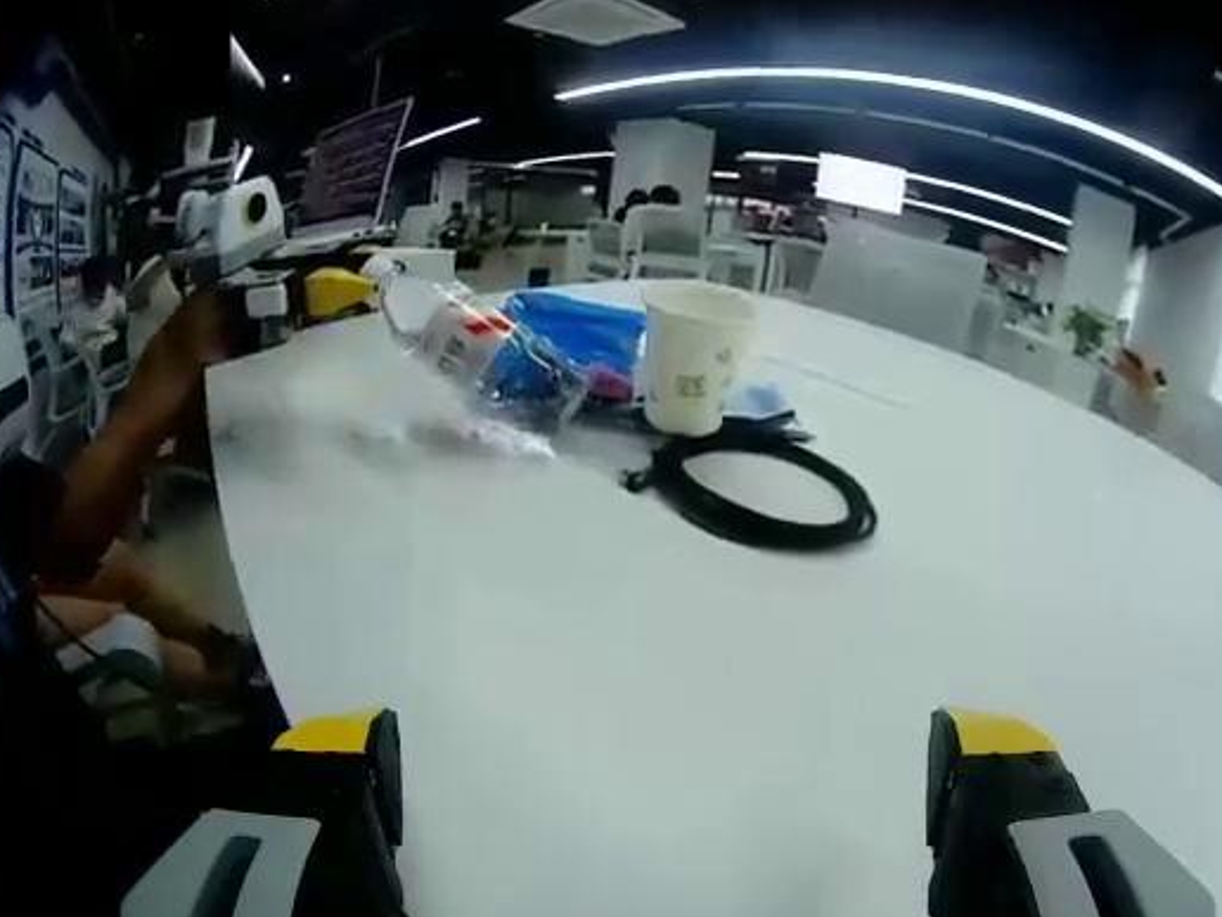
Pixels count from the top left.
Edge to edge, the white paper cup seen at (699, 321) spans 5.9 cm.
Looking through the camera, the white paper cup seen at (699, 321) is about 27.4 cm away.
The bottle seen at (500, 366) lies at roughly 29.4 cm from the camera.
